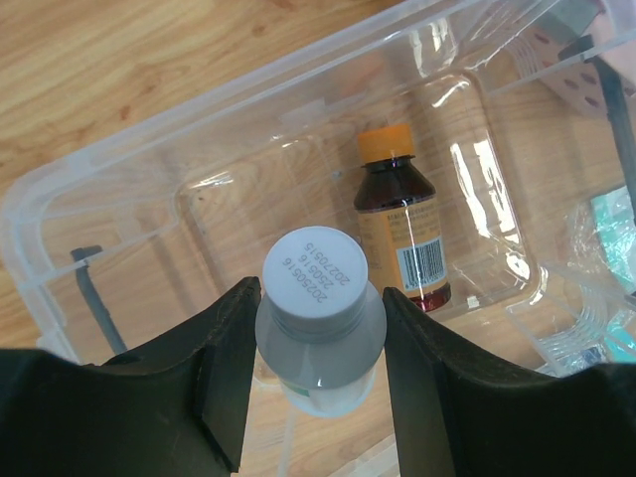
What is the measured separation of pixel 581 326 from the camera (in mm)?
234

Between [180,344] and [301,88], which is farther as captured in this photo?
[301,88]

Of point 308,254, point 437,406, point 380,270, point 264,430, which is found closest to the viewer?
point 437,406

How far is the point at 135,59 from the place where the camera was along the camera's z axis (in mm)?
232

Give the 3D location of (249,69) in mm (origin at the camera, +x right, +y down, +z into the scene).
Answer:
(-44, -103, 229)

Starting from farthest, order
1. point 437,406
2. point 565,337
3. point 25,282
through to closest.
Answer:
point 565,337
point 25,282
point 437,406

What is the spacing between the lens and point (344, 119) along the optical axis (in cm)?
23.2

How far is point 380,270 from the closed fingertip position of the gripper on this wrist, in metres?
0.067

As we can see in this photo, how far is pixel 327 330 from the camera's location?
0.345ft

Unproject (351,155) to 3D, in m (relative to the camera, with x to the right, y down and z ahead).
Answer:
(0.016, -0.052, 0.235)

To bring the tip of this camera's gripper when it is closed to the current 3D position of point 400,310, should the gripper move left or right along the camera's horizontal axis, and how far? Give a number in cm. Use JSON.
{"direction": "right", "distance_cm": 2.3}

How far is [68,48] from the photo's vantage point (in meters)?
0.233

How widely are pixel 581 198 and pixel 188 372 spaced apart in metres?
0.249

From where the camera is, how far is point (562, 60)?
15.8 centimetres

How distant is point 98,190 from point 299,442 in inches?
8.76

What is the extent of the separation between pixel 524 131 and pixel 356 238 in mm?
117

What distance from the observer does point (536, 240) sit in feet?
0.785

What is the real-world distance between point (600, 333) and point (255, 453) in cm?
24.7

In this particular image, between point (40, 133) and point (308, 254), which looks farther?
point (40, 133)

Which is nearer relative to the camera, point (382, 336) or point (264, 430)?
point (382, 336)

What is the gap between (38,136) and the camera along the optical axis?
0.245m

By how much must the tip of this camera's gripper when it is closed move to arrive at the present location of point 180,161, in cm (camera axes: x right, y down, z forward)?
(-7.5, -6.1, 5.6)

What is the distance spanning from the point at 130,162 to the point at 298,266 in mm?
73

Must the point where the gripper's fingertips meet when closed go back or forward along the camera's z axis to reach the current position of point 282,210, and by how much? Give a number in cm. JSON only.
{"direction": "forward", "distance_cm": 9.5}

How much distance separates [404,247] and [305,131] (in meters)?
0.094

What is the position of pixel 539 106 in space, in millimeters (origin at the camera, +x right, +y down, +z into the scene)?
(125, -79, 223)

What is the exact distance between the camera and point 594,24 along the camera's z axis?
13.9 centimetres
